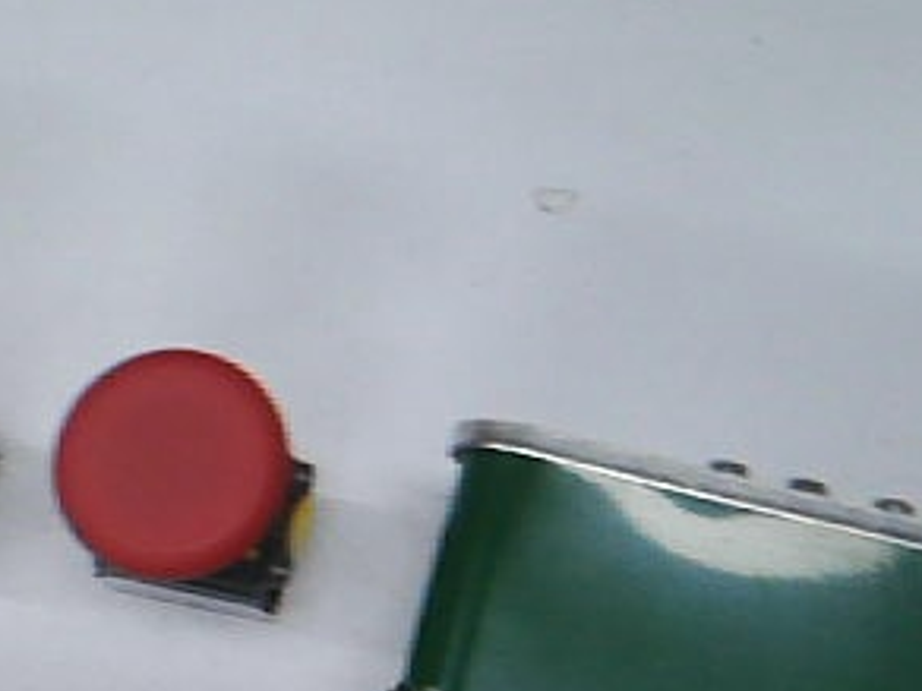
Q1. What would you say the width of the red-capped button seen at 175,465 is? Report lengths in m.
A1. 0.038

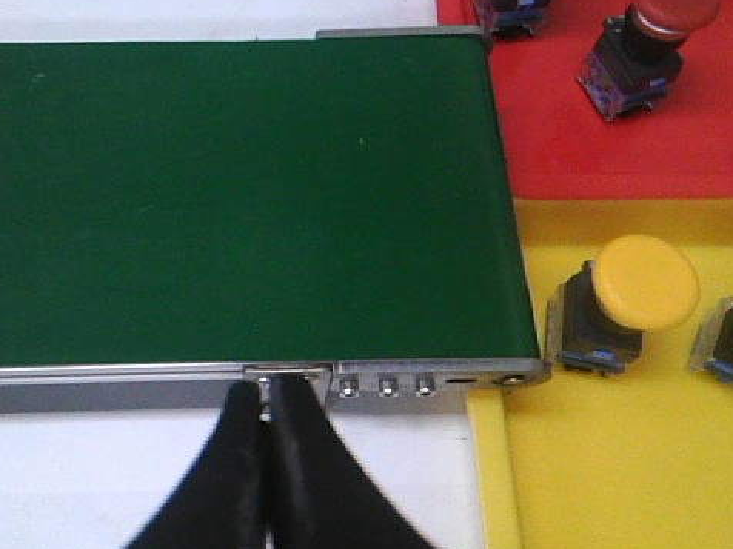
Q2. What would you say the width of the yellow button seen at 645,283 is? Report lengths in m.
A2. 0.037

